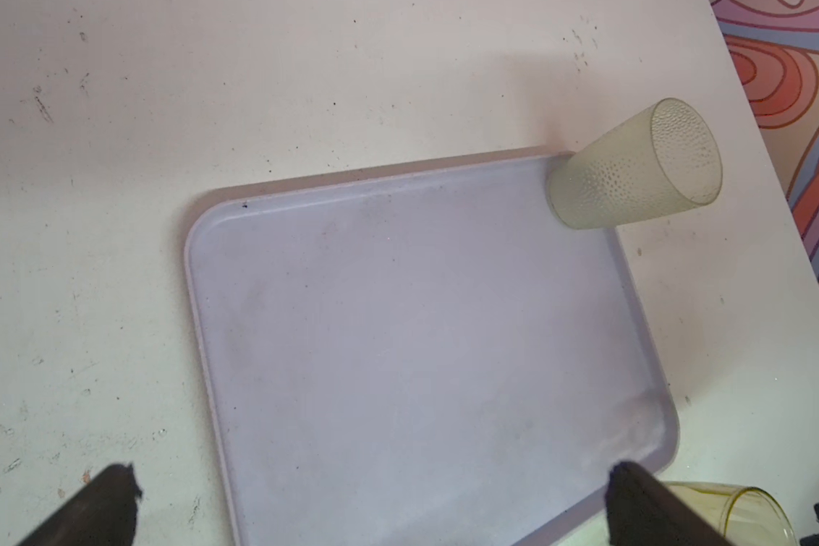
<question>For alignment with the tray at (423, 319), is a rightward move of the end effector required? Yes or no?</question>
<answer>yes</answer>
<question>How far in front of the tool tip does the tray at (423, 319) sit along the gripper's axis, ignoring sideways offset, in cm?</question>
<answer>23 centimetres</answer>
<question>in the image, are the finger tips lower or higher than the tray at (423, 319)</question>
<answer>lower</answer>
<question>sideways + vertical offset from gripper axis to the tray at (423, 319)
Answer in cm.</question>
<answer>4 centimetres to the right, 13 centimetres down</answer>
